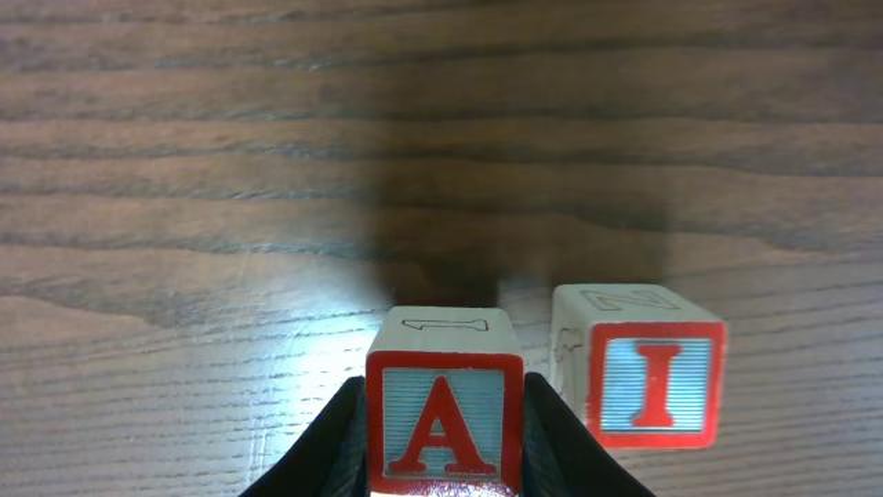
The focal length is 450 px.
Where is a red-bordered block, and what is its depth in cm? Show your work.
Pixel: (654, 359)
Edges: (589, 385), (720, 385)
Span in pixels = 720 − 589 = 131 px
Real span ≈ 2.9 cm
Depth = focal length × real span ÷ span in pixels = 450 × 2.9 ÷ 131 = 10.0 cm
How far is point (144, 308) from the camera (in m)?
0.126
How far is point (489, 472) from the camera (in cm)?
8.4
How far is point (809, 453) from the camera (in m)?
0.132
